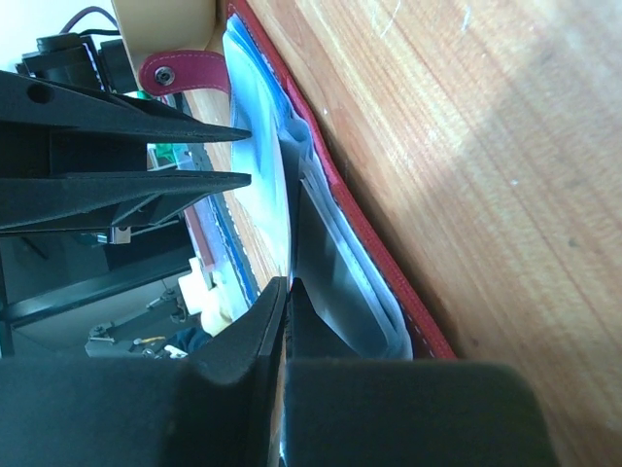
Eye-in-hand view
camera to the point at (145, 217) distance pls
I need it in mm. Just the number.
223
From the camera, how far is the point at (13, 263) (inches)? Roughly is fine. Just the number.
163
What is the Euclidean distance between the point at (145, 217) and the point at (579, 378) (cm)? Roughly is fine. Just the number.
21
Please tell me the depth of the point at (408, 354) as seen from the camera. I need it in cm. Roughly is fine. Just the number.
10
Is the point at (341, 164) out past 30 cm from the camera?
No.
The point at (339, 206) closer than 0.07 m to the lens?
No.
